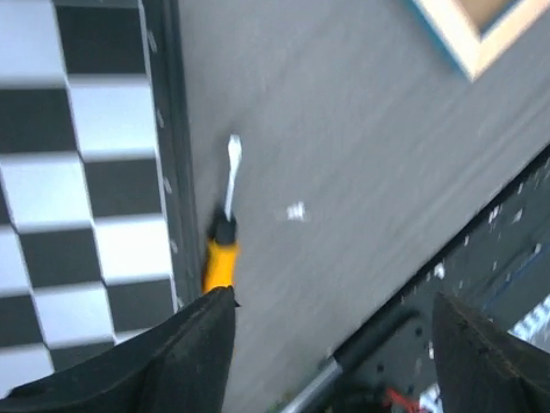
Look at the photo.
measured depth of the spot at pixel <480, 144>: 0.319 meters
measured depth of the spot at pixel <372, 94>: 0.293 meters
measured depth of the spot at pixel <73, 211>: 0.267 meters
measured depth of the spot at pixel <509, 365>: 0.082 meters
measured depth of the spot at pixel <526, 63>: 0.302 meters
measured depth of the spot at pixel <498, 356>: 0.086 meters
lens-to-spot at pixel <466, 296> distance: 0.366 meters
straight-line distance the spot at pixel <372, 94> to the spot at pixel <526, 63>: 0.103 meters
